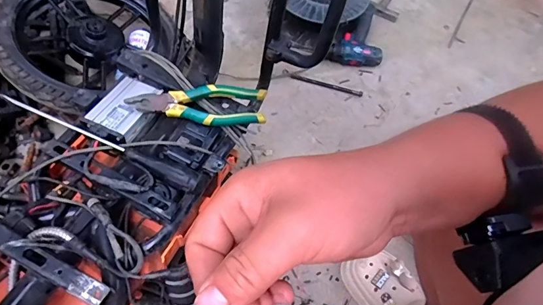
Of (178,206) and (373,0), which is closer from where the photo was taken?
(178,206)

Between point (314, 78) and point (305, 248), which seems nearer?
point (305, 248)

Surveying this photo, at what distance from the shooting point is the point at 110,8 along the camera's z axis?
106.6cm

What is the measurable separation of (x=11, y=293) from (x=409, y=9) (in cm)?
127.4

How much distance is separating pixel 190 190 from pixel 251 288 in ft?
1.095

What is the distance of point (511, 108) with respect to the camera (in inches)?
11.75

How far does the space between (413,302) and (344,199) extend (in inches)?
22.57

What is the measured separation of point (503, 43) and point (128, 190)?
1.306m

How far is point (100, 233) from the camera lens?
1.596 ft

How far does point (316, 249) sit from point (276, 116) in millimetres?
778

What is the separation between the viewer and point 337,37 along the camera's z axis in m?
1.068

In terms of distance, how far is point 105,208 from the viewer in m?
0.481

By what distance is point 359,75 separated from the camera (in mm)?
1056

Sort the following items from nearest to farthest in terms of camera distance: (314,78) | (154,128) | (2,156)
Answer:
1. (154,128)
2. (2,156)
3. (314,78)

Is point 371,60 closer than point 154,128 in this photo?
No

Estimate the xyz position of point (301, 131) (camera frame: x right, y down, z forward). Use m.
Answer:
(0.072, -0.052, 0.930)

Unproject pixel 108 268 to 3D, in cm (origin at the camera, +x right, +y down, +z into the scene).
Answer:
(-19.3, 13.7, 45.2)

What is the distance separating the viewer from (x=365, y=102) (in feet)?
3.313

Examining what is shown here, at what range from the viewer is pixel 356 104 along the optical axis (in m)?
1.004

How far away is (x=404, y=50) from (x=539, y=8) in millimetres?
677

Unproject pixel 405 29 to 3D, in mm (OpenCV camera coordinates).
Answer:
(420, -388, 1200)

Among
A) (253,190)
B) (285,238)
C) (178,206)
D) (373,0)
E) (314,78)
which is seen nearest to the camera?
(285,238)

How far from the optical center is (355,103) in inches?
39.60
